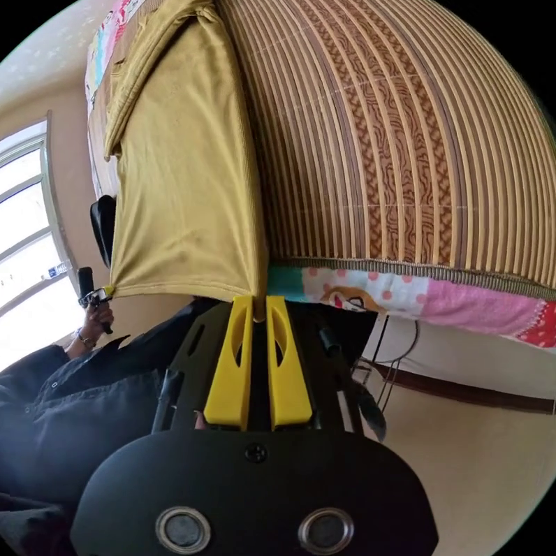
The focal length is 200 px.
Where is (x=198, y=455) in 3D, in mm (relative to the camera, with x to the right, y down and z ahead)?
(-20, 46, 35)

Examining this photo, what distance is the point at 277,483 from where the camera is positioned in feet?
0.104

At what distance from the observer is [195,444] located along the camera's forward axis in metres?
0.038

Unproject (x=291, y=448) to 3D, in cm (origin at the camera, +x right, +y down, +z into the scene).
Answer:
(0.5, 4.5, 4.1)

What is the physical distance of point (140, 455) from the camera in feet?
0.101

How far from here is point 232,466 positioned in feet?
0.113

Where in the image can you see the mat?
(409, 142)

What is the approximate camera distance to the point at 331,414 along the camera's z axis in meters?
0.056

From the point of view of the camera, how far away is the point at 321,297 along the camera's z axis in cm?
22.2

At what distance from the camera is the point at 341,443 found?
0.043 m

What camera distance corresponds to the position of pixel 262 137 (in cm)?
19.7

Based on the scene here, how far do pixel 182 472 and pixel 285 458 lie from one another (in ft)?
0.091
